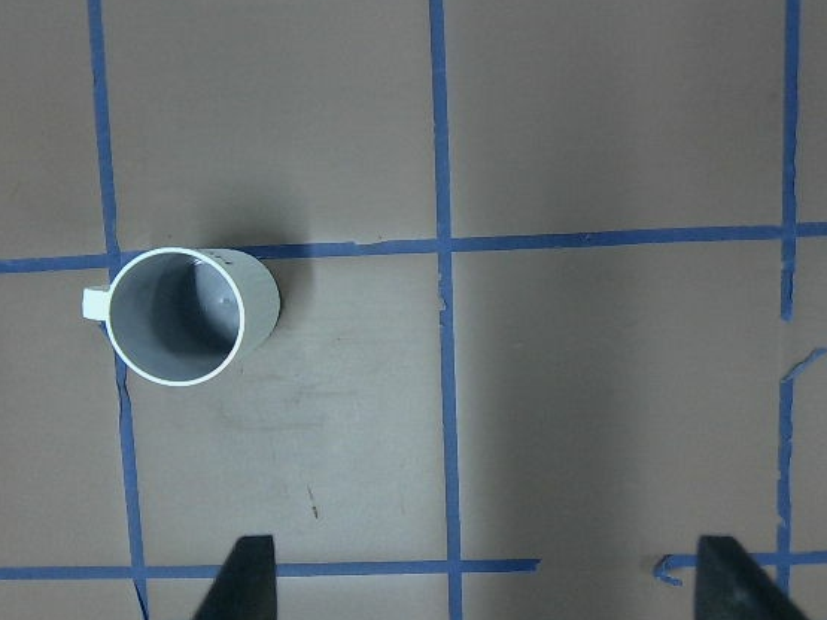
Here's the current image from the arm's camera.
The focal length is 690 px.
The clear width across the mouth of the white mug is 80 mm.
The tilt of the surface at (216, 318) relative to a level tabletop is 2 deg.
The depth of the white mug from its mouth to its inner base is 93 mm.
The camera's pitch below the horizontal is 83 deg.
